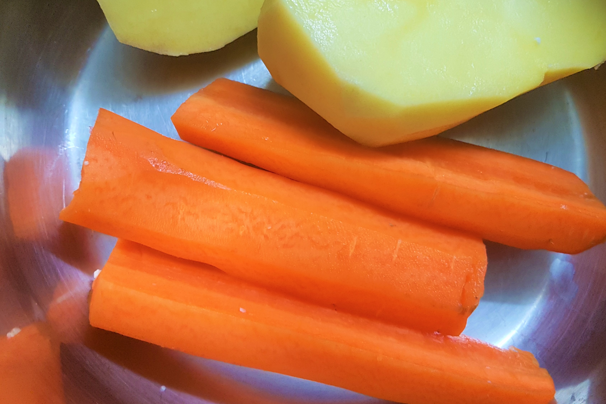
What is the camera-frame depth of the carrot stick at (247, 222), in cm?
15.5
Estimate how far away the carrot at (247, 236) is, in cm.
15.5
